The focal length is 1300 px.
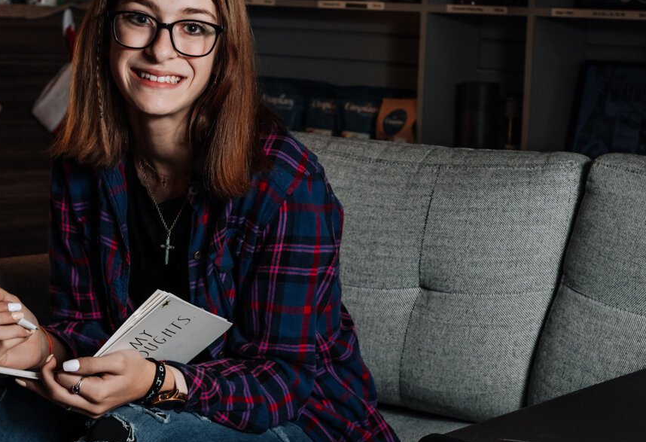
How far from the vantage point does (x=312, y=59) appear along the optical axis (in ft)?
15.3

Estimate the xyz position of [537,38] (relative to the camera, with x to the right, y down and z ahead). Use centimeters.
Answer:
(63, -53, 381)

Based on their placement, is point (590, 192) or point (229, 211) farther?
point (590, 192)

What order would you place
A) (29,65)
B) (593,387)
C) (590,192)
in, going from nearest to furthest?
(593,387) < (590,192) < (29,65)

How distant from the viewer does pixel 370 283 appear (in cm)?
228

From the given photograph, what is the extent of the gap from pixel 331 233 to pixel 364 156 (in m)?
0.52

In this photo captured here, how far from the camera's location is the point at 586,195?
215 centimetres

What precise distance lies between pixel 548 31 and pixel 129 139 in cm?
216

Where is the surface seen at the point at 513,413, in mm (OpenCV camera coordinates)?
(241, 243, 1658)

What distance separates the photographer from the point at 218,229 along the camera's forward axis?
182 centimetres

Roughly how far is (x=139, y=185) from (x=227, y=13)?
11.5 inches

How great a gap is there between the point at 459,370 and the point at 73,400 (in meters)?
0.75

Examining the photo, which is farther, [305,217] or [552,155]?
[552,155]

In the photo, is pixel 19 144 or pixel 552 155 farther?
pixel 19 144

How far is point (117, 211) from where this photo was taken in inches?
75.5

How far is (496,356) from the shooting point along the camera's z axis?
7.02 ft

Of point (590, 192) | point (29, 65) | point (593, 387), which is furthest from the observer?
point (29, 65)

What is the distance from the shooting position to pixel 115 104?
1957 mm

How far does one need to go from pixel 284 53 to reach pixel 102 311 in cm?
286

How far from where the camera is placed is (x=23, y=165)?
4.43 meters

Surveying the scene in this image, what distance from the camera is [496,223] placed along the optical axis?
7.12 ft

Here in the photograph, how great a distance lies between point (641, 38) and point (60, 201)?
2426mm

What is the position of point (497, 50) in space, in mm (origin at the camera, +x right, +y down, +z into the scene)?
(564, -554, 4224)
